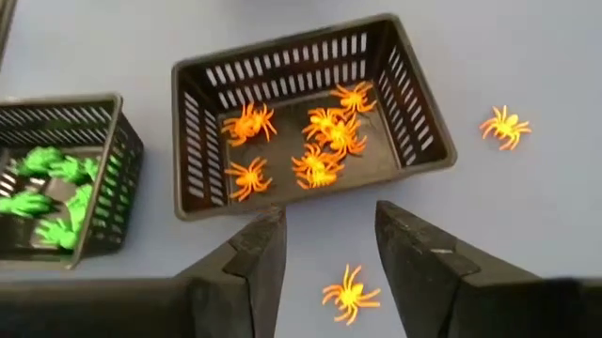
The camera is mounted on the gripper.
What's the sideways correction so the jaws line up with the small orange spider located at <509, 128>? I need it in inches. 5.5 in to the right
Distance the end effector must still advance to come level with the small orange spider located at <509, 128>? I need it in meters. 0.118 m
